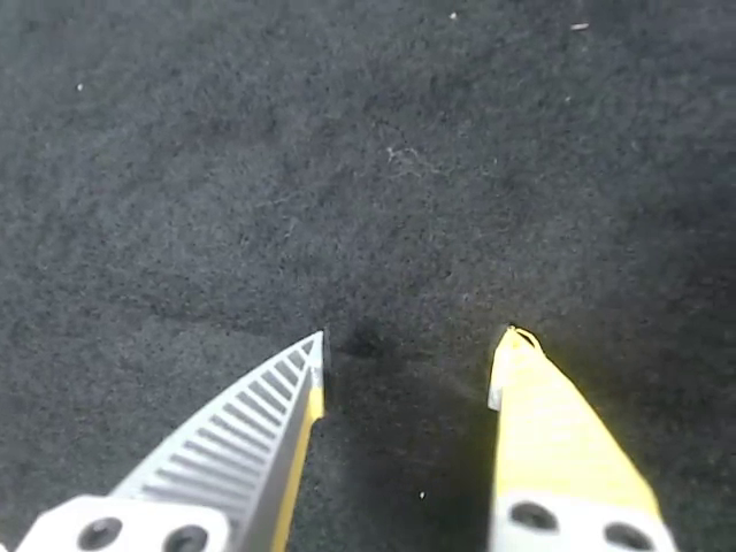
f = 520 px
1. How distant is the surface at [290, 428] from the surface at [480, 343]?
Straight line: 5.1 cm.
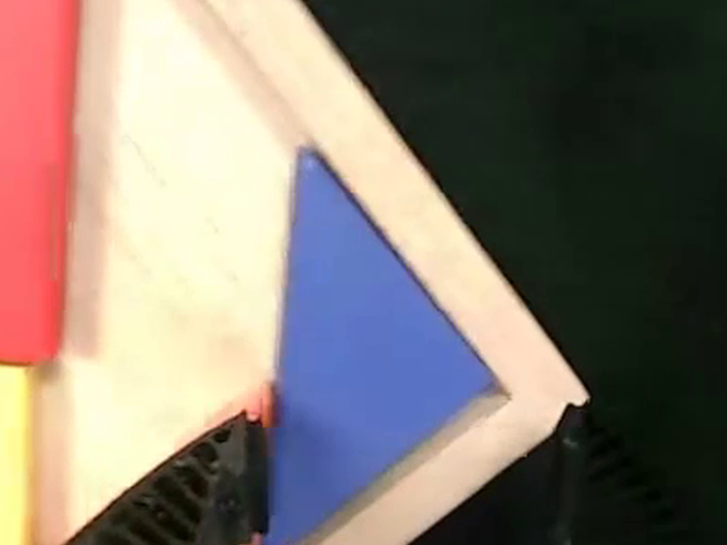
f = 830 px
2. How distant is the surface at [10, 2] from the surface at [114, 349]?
Straight line: 5.3 cm.
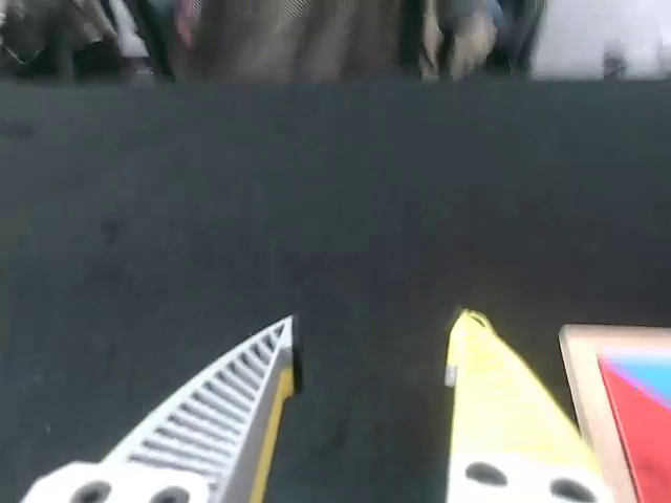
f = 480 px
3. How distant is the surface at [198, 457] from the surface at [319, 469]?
Straight line: 12.0 cm.
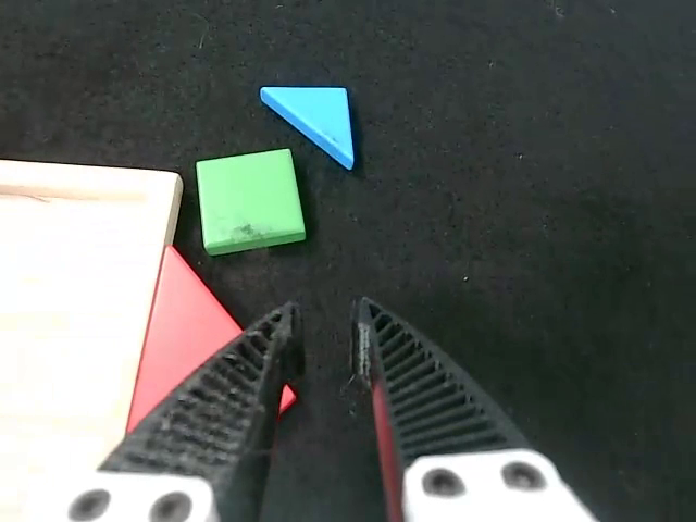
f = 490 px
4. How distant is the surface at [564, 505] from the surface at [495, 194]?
Straight line: 13.2 cm.
